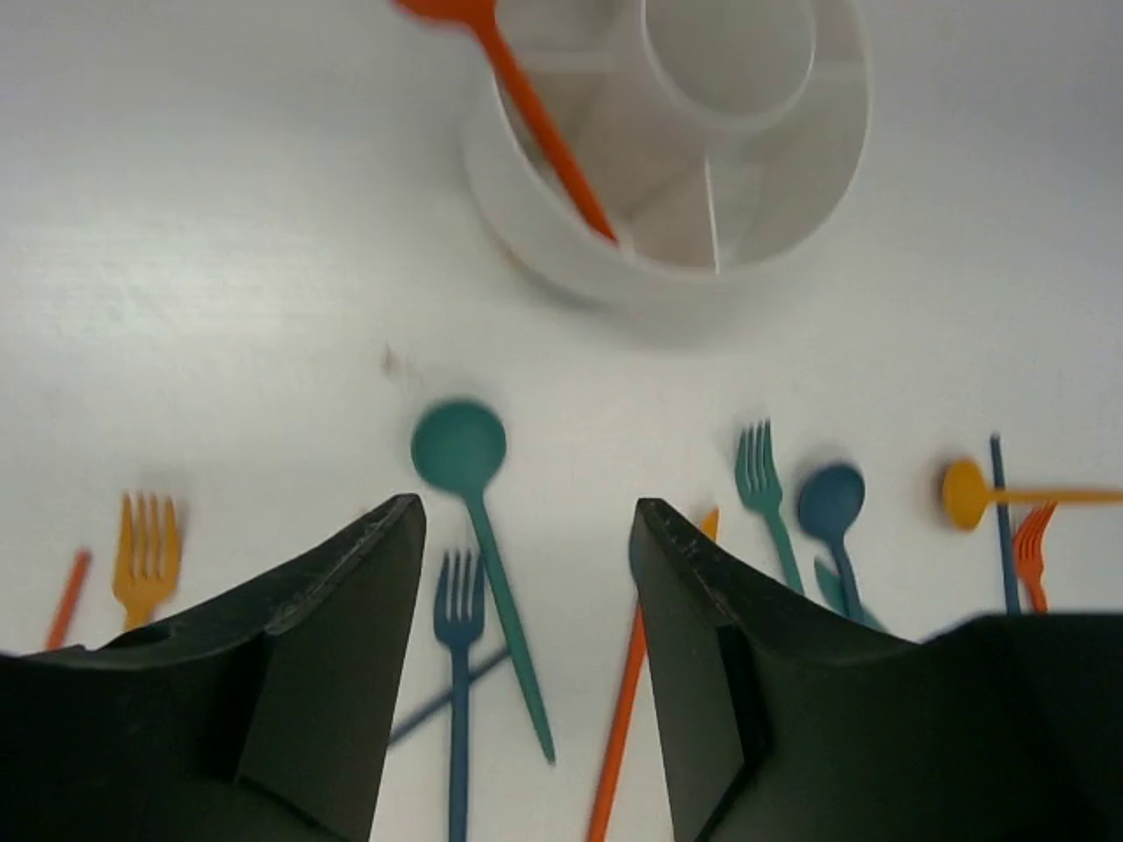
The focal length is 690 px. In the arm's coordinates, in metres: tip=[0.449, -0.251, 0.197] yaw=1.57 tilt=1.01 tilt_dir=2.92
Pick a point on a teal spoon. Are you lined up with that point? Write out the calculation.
Teal spoon: pixel (458, 437)
Where the gripper would land if it went straight down: (420, 500)
Error right in the picture ~ 0.015 m
Error up in the picture ~ 0.028 m
Picture right, in the arm's axes = (cos(yaw), sin(yaw)) = (cos(1.57), sin(1.57)) = (0.001, 1.000)
Picture up, in the arm's axes = (-sin(yaw), cos(yaw)) = (-1.000, 0.001)
Move = error right * picture right + error up * picture up = 0.015 * (0.001, 1.000) + 0.028 * (-1.000, 0.001) = (-0.028, 0.015) m
Goal = tip + move = (0.449, -0.251) + (-0.028, 0.015) = (0.421, -0.236) m
Length of the move = sqrt((-0.028)**2 + 0.015**2) = 0.032 m
Lined up (within 0.02 m)? 0.032 >= 0.02, so no
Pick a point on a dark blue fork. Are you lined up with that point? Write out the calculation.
Dark blue fork: pixel (458, 606)
Where the gripper would land if it went straight down: (420, 500)
Error right in the picture ~ 0.018 m
Error up in the picture ~ -0.048 m
Picture right, in the arm's axes = (cos(yaw), sin(yaw)) = (cos(1.57), sin(1.57)) = (0.001, 1.000)
Picture up, in the arm's axes = (-sin(yaw), cos(yaw)) = (-1.000, 0.001)
Move = error right * picture right + error up * picture up = 0.018 * (0.001, 1.000) + (-0.048) * (-1.000, 0.001) = (0.048, 0.018) m
Goal = tip + move = (0.449, -0.251) + (0.048, 0.018) = (0.497, -0.233) m
Length of the move = sqrt(0.048**2 + 0.018**2) = 0.051 m
Lined up (within 0.02 m)? 0.051 >= 0.02, so no
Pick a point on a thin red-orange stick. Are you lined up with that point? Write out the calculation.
Thin red-orange stick: pixel (67, 604)
Where the gripper would land if it went straight down: (420, 500)
Error right in the picture ~ -0.139 m
Error up in the picture ~ -0.042 m
Picture right, in the arm's axes = (cos(yaw), sin(yaw)) = (cos(1.57), sin(1.57)) = (0.001, 1.000)
Picture up, in the arm's axes = (-sin(yaw), cos(yaw)) = (-1.000, 0.001)
Move = error right * picture right + error up * picture up = -0.139 * (0.001, 1.000) + (-0.042) * (-1.000, 0.001) = (0.042, -0.139) m
Goal = tip + move = (0.449, -0.251) + (0.042, -0.139) = (0.491, -0.390) m
Length of the move = sqrt(0.042**2 + (-0.139)**2) = 0.145 m
Lined up (within 0.02 m)? 0.145 >= 0.02, so no
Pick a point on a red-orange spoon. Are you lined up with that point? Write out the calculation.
Red-orange spoon: pixel (500, 57)
Where the gripper would land if it went straight down: (420, 500)
Error right in the picture ~ 0.005 m
Error up in the picture ~ 0.139 m
Picture right, in the arm's axes = (cos(yaw), sin(yaw)) = (cos(1.57), sin(1.57)) = (0.001, 1.000)
Picture up, in the arm's axes = (-sin(yaw), cos(yaw)) = (-1.000, 0.001)
Move = error right * picture right + error up * picture up = 0.005 * (0.001, 1.000) + 0.139 * (-1.000, 0.001) = (-0.139, 0.005) m
Goal = tip + move = (0.449, -0.251) + (-0.139, 0.005) = (0.310, -0.246) m
Length of the move = sqrt((-0.139)**2 + 0.005**2) = 0.139 m
Lined up (within 0.02 m)? 0.139 >= 0.02, so no
